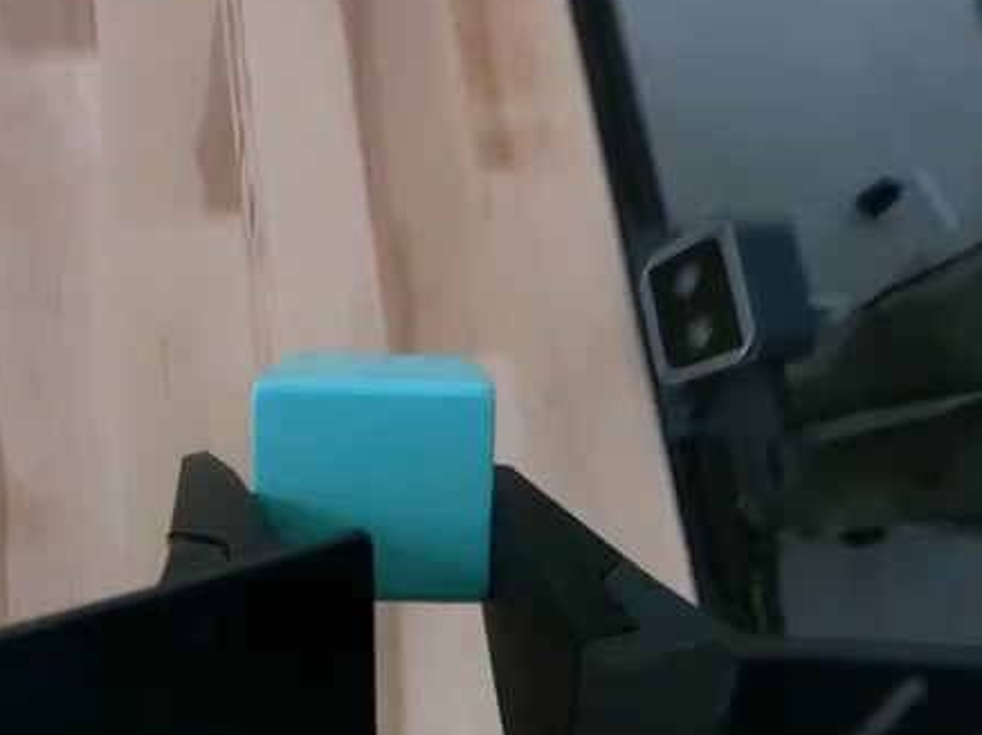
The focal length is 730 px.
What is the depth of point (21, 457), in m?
0.219
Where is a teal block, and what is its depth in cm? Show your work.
Pixel: (371, 421)
Edge pixels: (252, 478), (491, 478)
Size in the image = 491 - 252 = 239 px
True size: about 2.9 cm
Depth = focal length * true size / size in the image = 730 * 2.9 / 239 = 8.9 cm
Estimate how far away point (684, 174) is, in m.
1.327
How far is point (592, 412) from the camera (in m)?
0.258
